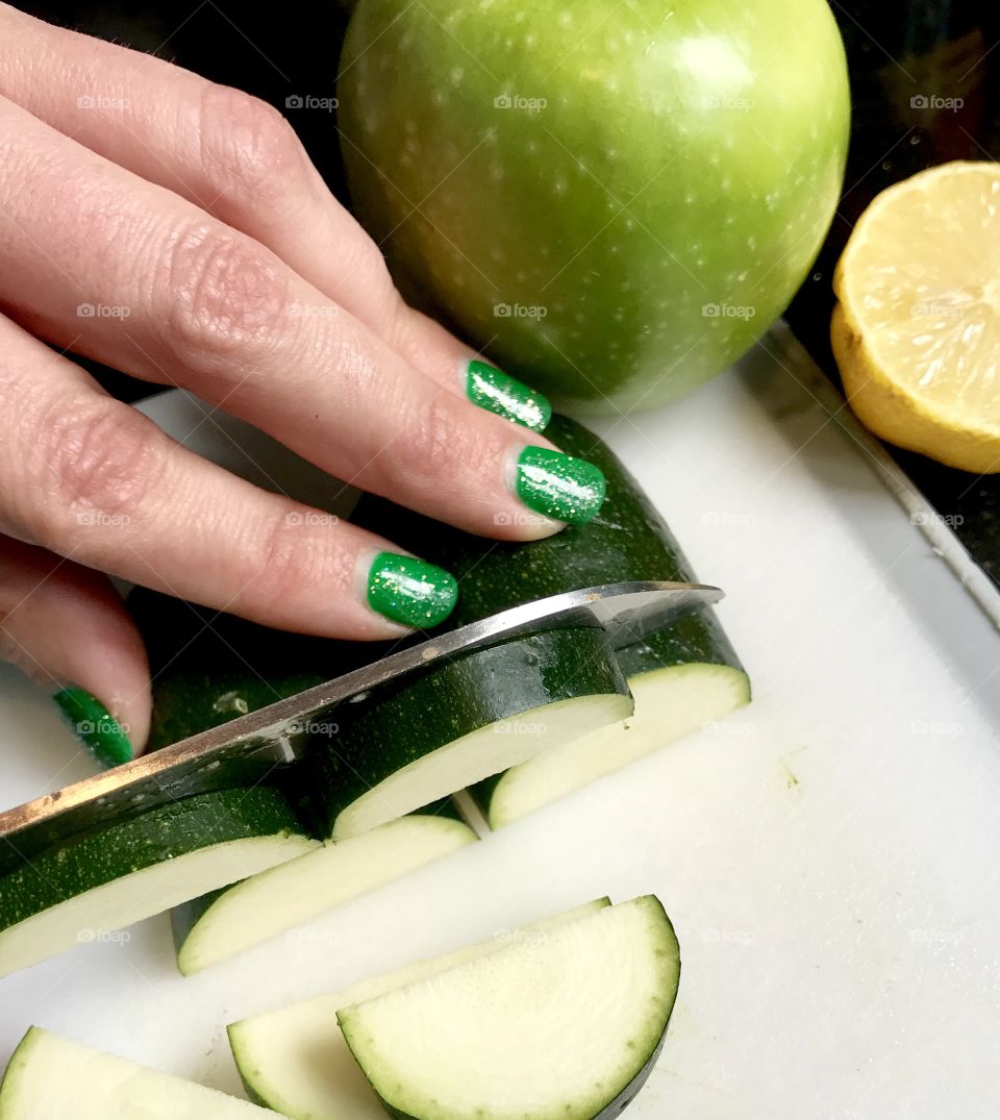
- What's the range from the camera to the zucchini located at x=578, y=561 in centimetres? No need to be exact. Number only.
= 23
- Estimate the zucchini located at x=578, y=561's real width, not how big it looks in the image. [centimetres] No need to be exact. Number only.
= 5
